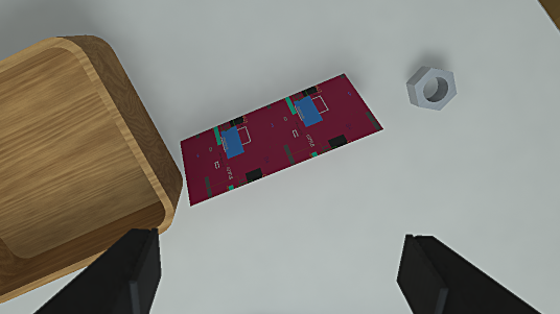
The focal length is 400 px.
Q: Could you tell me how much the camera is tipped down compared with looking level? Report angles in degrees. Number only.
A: 71
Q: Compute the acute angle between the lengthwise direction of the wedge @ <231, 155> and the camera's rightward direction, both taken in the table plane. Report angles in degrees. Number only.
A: 21
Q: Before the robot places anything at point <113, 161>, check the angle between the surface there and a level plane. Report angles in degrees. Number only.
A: 0
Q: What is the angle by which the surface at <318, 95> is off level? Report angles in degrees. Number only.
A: 62
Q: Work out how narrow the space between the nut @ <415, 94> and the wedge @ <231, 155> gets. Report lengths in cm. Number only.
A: 4.6
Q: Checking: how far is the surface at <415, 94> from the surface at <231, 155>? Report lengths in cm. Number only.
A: 15.9
